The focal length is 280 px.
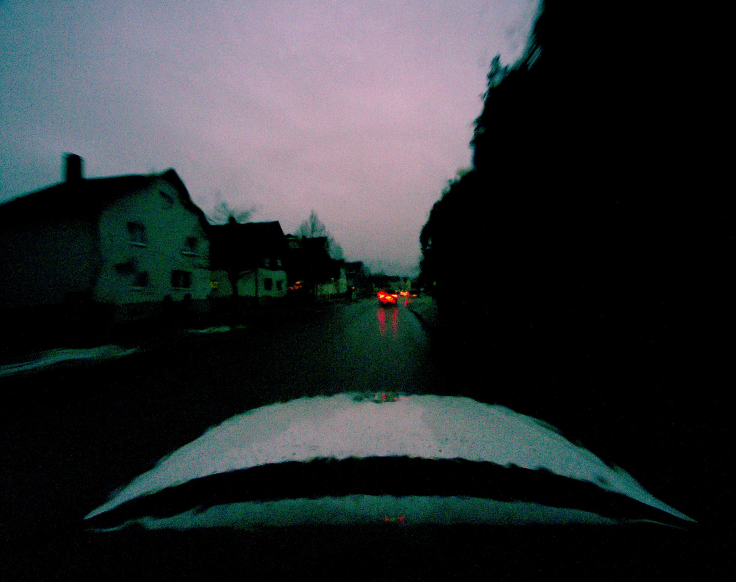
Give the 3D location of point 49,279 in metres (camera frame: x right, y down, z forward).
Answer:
(-17.80, -0.53, 15.14)

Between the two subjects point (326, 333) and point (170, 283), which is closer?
point (326, 333)

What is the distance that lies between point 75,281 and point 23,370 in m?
14.1

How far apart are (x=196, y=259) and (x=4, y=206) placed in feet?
30.8

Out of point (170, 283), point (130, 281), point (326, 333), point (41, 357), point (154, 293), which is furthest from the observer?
point (170, 283)

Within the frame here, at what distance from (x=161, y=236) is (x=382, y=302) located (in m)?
17.8

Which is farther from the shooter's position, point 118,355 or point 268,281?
point 268,281

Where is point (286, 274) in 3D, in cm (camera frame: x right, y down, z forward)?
(-1214, -211, 3849)

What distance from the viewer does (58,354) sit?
624 cm

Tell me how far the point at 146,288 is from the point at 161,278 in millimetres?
1200

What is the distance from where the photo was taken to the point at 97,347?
6916mm

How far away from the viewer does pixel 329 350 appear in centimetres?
702

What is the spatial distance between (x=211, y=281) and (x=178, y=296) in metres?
3.50

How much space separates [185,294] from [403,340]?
18206 millimetres

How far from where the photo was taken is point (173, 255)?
1943cm

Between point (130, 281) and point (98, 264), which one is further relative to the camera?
point (130, 281)

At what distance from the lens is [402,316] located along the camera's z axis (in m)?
15.8

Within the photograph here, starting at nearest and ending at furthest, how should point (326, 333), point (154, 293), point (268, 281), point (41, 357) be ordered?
1. point (41, 357)
2. point (326, 333)
3. point (154, 293)
4. point (268, 281)

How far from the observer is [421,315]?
1525 centimetres

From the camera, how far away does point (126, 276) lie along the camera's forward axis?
16.1 metres

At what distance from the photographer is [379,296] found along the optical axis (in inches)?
1050

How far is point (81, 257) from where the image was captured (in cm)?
1486

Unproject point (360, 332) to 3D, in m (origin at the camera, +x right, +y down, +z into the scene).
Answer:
(-0.47, 1.53, 9.85)
